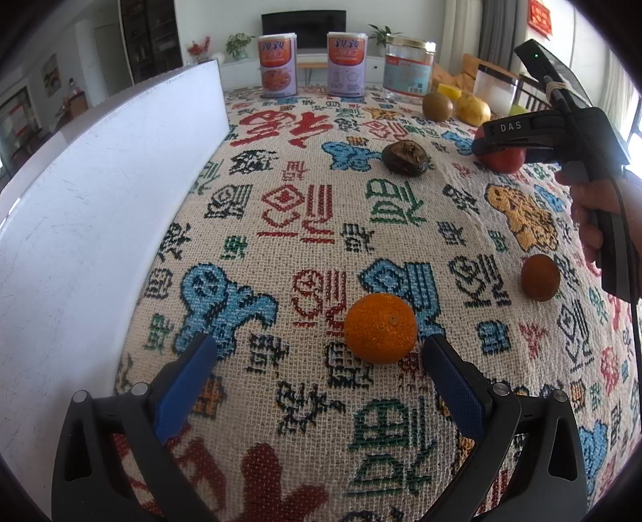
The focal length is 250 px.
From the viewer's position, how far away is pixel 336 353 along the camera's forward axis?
0.110m

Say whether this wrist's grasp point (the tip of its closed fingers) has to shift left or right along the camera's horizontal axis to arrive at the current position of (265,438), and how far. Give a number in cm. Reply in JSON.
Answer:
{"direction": "left", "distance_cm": 2.3}

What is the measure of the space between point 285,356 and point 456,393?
7.6 cm

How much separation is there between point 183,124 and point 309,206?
129 mm

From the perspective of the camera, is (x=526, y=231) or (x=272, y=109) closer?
(x=526, y=231)

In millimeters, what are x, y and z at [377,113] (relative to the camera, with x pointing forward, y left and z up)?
(296, -84, 216)

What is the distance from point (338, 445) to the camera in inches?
3.35

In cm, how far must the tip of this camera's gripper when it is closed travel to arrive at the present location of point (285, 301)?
2.4

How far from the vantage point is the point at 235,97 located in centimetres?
37.7

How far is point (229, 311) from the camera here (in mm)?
123

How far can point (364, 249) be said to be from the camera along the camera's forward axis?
14.7 centimetres

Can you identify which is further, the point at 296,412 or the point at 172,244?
the point at 172,244

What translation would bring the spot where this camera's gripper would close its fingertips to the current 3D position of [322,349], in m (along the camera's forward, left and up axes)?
(-0.019, -0.002, -0.004)

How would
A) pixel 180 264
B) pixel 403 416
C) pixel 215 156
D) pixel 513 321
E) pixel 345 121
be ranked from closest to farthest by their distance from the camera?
pixel 403 416, pixel 513 321, pixel 180 264, pixel 215 156, pixel 345 121

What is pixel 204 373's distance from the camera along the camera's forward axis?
9.0cm

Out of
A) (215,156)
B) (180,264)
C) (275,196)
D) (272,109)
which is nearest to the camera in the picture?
(180,264)

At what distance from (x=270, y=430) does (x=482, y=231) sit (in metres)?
0.185

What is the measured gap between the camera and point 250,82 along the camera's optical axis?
205.4 centimetres

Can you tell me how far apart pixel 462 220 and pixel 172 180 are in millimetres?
222

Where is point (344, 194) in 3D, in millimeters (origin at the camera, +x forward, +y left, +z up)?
(178, -20, 53)

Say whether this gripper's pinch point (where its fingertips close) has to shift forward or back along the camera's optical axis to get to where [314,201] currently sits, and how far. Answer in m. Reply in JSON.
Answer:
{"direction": "forward", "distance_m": 0.043}

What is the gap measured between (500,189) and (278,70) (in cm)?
36.3

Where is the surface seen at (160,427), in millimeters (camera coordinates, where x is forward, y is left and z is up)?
(50, 46, -47)

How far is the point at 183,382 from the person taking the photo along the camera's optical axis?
2.82 inches

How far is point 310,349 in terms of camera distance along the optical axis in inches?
4.38

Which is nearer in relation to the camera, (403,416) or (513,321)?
(403,416)

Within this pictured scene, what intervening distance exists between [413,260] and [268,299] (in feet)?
0.285
